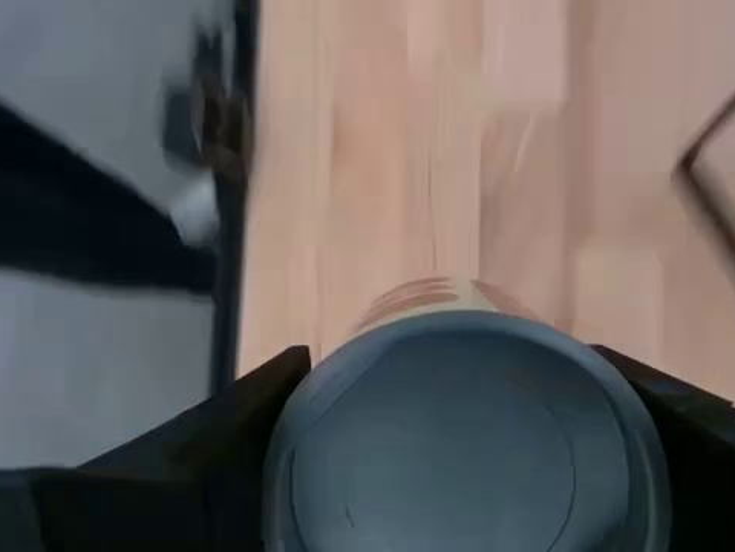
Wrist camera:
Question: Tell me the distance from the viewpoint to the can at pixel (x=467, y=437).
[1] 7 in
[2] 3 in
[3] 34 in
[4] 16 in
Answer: [2]

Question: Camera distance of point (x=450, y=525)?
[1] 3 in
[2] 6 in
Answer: [1]

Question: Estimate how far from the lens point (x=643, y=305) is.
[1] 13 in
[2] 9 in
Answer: [2]

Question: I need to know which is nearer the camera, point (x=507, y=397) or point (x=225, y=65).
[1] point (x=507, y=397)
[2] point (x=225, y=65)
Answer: [1]

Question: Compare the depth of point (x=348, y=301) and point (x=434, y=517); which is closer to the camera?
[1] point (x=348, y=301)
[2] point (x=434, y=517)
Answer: [2]

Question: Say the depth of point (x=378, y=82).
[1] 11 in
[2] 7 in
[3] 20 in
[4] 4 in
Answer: [1]

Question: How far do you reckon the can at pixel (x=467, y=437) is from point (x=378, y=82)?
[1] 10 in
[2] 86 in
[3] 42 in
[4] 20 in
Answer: [1]

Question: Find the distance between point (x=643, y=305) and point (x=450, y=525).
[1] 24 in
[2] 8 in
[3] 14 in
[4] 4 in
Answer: [2]

